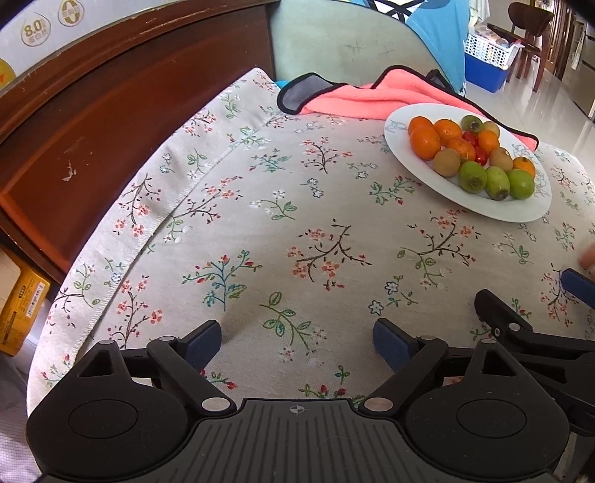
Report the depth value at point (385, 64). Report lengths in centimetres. 33.8 centimetres.
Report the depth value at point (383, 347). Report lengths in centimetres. 13.1 centimetres.
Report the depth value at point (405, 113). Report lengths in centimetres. 28.1 centimetres.
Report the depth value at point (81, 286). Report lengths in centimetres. 17.3 centimetres.
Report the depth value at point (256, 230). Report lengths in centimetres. 20.9 centimetres.
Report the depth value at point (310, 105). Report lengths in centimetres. 30.6 centimetres.
